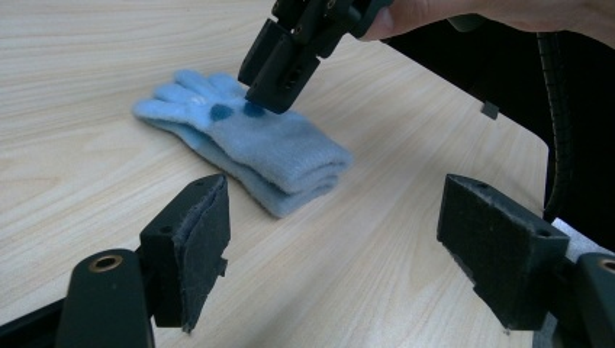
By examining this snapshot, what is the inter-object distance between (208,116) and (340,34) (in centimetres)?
8.7

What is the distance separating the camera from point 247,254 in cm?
15.8

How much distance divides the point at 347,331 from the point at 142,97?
7.61 inches

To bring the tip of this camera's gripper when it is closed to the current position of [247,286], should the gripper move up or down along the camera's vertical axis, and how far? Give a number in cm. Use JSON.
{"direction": "down", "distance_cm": 4.5}

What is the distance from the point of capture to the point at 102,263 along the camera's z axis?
2.55 inches

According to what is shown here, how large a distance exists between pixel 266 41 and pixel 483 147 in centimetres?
26.8

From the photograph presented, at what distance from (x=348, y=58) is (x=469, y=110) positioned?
0.541 ft

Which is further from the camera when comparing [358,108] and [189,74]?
[358,108]

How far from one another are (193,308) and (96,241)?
0.094 metres

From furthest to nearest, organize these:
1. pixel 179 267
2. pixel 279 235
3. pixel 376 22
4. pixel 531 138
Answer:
pixel 531 138
pixel 279 235
pixel 376 22
pixel 179 267

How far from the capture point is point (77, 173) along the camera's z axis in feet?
0.518

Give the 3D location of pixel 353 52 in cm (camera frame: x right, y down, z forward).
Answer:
(5.8, -15.6, 40.4)

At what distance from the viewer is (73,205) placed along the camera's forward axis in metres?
0.146

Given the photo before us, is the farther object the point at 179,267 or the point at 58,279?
the point at 58,279

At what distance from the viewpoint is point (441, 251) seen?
0.203 metres

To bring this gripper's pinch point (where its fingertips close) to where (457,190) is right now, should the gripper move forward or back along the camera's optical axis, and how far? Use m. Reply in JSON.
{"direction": "back", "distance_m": 0.025}

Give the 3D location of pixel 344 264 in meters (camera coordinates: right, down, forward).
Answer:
(0.020, 0.049, 0.172)

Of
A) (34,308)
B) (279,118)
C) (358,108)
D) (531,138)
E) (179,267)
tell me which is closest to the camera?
(179,267)

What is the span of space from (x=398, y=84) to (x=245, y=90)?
218 mm

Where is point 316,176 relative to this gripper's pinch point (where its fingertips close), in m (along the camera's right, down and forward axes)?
(-0.004, -0.006, 0.067)

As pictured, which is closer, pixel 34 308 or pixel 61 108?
pixel 34 308

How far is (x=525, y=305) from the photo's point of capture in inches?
2.72

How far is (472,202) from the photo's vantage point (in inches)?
3.29

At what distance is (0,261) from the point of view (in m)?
0.121

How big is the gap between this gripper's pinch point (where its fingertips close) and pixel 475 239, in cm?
4.7

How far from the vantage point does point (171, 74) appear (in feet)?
0.796

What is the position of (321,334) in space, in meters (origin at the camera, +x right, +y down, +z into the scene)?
(0.006, 0.072, 0.142)
